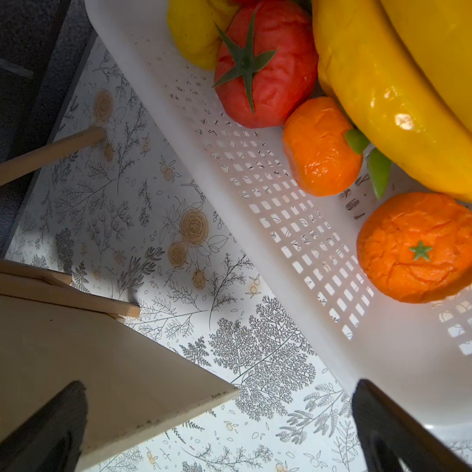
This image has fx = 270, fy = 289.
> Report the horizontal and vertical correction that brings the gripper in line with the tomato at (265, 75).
29 mm right, 100 mm up.
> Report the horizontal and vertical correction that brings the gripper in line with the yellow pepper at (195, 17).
17 mm left, 134 mm up.
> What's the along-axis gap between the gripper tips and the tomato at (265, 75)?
135 mm.
